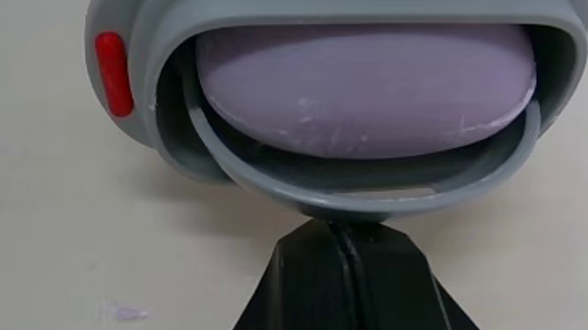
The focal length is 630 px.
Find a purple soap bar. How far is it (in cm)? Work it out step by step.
Pixel: (316, 90)
Endpoints: (205, 94), (534, 89)
Size in pixels = √((534 − 205)² + (94 − 89)²) = 329 px
Real size ≈ 4.6 cm
Distance from the camera = focal length × real size / size in pixels = 630 × 4.6 / 329 = 8.8 cm
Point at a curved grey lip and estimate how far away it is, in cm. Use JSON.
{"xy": [316, 203], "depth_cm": 8.3}
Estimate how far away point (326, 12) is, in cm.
8.1
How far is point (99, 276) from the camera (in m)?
0.115
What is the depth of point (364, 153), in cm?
8.6
